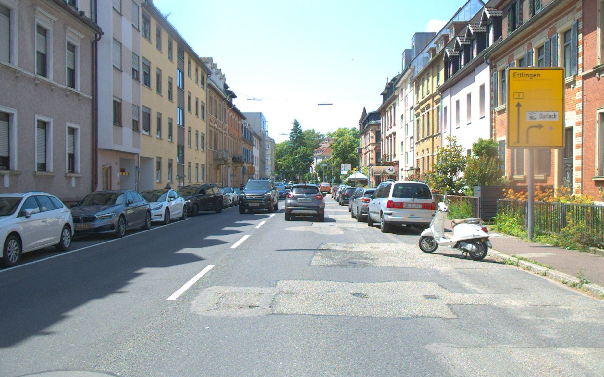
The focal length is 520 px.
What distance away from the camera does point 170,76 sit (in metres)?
37.3

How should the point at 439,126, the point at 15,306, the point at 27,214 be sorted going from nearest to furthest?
the point at 15,306
the point at 27,214
the point at 439,126

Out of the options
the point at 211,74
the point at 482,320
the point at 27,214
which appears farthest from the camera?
the point at 211,74

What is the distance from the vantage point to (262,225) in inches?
793

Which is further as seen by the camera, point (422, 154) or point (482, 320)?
point (422, 154)

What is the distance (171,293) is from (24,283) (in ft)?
9.81

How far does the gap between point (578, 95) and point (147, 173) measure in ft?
81.6

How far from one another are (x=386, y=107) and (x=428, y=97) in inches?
996

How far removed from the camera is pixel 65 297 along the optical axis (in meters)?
7.60

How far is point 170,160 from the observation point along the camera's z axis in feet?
124

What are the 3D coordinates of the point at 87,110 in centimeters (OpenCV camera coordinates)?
(-950, -329, 2337)

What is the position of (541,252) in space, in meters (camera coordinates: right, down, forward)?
(5.43, 1.38, 11.78)

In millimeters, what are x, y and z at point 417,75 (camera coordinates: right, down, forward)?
(9593, -8994, 43384)

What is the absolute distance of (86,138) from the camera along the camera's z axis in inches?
914

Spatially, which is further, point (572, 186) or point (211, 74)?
point (211, 74)

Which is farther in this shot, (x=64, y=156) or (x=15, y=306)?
(x=64, y=156)

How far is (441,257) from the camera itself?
11.5 metres

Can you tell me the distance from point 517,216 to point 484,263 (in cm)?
566

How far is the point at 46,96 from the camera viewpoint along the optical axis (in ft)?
65.1

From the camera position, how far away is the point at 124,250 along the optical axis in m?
13.2

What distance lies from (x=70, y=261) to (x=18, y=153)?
8.22 meters

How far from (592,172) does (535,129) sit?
4.41 m

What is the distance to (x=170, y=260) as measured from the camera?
11.1 m
